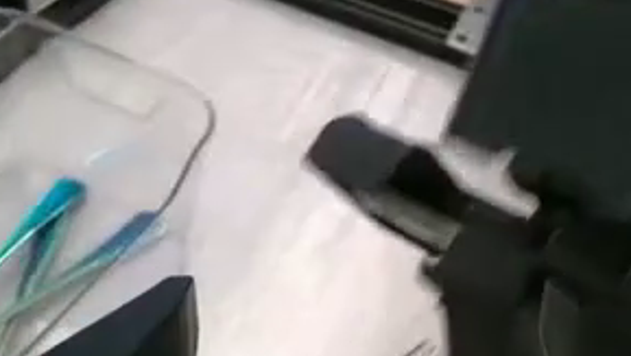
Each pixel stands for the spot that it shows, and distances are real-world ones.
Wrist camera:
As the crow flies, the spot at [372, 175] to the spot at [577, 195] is 80 millimetres.
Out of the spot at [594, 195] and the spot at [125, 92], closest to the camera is the spot at [594, 195].
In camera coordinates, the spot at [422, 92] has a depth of 618 millimetres.
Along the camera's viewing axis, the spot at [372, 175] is 218 millimetres out.
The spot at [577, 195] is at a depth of 147 millimetres.
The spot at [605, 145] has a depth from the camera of 144 millimetres.
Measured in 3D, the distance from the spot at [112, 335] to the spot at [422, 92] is 556 millimetres.
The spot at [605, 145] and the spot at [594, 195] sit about 10 millimetres from each other.
